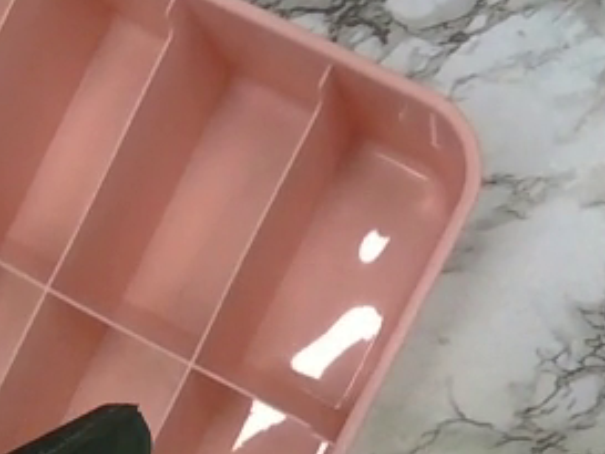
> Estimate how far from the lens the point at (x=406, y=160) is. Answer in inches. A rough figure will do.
14 in.
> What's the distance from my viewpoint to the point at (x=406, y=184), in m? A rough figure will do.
0.37 m.
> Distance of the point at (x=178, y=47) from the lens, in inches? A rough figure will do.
13 in.
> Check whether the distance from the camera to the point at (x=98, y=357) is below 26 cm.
No.
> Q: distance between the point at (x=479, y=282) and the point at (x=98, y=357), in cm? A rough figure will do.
17 cm.
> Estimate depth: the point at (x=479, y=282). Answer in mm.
358 mm.
